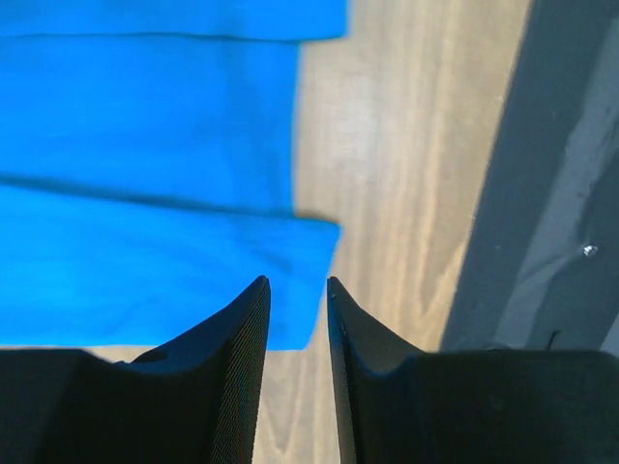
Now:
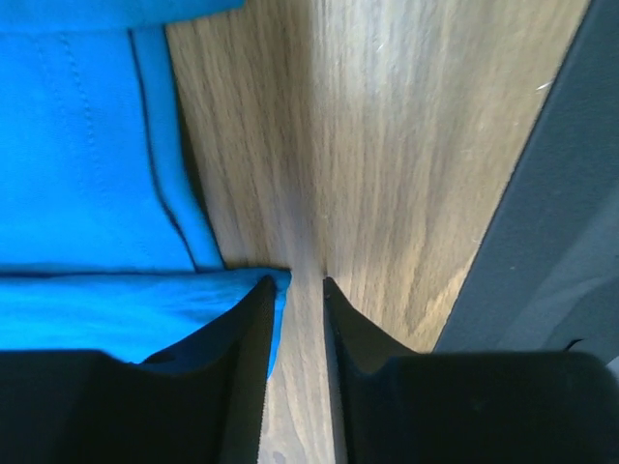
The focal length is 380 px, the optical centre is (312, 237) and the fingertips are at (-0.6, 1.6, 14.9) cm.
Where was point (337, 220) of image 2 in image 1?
[376, 187]
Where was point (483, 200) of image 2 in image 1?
[473, 178]
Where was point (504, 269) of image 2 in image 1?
[492, 247]
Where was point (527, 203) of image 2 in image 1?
[502, 187]
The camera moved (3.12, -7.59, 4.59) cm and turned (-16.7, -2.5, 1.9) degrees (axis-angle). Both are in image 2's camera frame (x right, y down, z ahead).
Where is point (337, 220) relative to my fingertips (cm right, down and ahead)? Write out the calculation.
Match in image 1: (376, 187)
Lens distortion: small
Corrected for the turn = (376, 187) rotated by (16.7, 2.5, -1.9) degrees = (396, 63)
Shift in y = 63 - 220 = -157 px
Pixels from centre = 63 - 237 = -174 px
Depth = (focal length * move down - pixels from centre * move ahead) / shift = (380 * (-7.59) - (-174) * 4.59) / (-157) = (-2884.2 - (-798.66)) / (-157) = -2085.54 / (-157) = 13.3 cm
Right of the camera = (x - centre x) * depth / focal length = (337 - 312) * 13.3 / 380 = 0.9 cm
Down from the camera = (y - centre y) * depth / focal length = (220 - 237) * 13.3 / 380 = -0.6 cm
From the fingertips = (right, down, depth) - fingertips = (0.9, -0.6, 13.3) - (-0.6, 1.6, 14.9) = (1.5, -2.2, -1.6) cm
If I closed now, would that point be between the fingertips? no
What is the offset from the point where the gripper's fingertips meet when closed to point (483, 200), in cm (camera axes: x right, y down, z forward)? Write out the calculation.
Match in image 1: (473, 178)
Lens distortion: small
Corrected for the turn = (473, 178) rotated by (16.7, 2.5, -1.9) degrees = (506, 46)
Shift in y = 46 - 200 = -154 px
Pixels from centre = 46 - 237 = -191 px
Depth = (focal length * move down - pixels from centre * move ahead) / shift = (380 * (-7.59) - (-191) * 4.59) / (-154) = (-2884.2 - (-876.69)) / (-154) = -2007.51 / (-154) = 13.0 cm
Right of the camera = (x - centre x) * depth / focal length = (483 - 312) * 13.0 / 380 = 5.8 cm
Down from the camera = (y - centre y) * depth / focal length = (200 - 237) * 13.0 / 380 = -1.3 cm
From the fingertips = (right, down, depth) - fingertips = (5.8, -1.3, 13.0) - (-0.6, 1.6, 14.9) = (6.4, -2.9, -1.9) cm
If I closed now, would that point be between the fingertips? no
